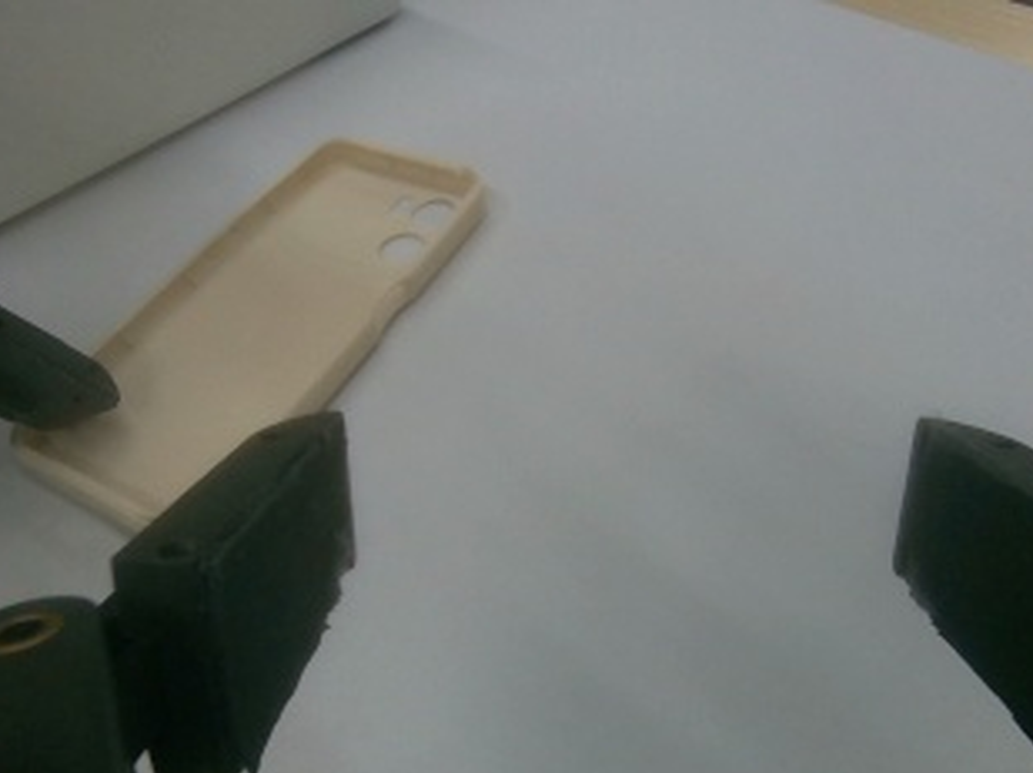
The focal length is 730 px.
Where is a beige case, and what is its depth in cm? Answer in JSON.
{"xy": [235, 356], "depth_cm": 24.4}
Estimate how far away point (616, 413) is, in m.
0.22
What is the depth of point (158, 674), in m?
0.07
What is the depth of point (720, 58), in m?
0.33
